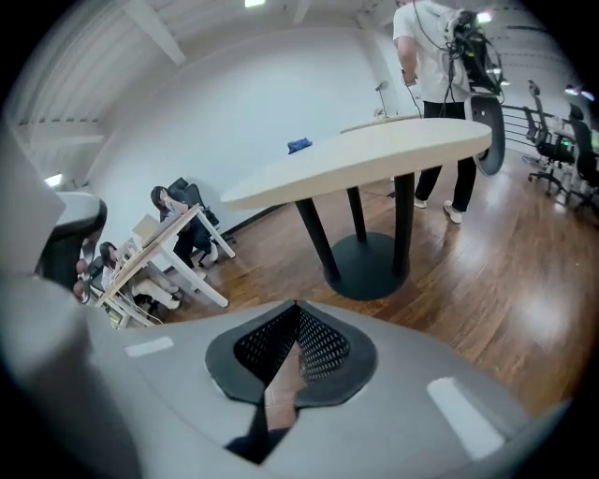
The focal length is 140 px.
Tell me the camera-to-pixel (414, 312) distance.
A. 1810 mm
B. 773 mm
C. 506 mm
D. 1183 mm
C
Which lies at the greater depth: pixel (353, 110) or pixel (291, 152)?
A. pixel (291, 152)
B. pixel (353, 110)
B
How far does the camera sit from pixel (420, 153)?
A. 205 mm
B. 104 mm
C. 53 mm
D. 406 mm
B
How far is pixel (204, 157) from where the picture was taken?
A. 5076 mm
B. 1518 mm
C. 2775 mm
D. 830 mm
B
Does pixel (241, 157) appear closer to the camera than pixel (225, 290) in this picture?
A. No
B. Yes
A
